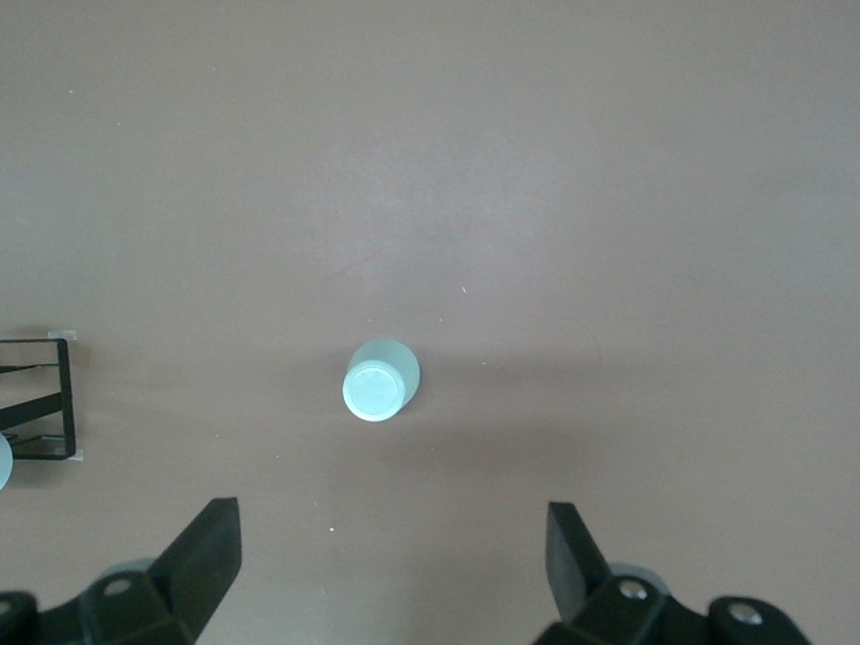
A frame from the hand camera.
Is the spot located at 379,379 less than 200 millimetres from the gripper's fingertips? no
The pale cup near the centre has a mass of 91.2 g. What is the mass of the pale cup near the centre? 91.2 g
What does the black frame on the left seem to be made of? metal or plastic
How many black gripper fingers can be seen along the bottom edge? two
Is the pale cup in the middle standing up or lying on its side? standing up
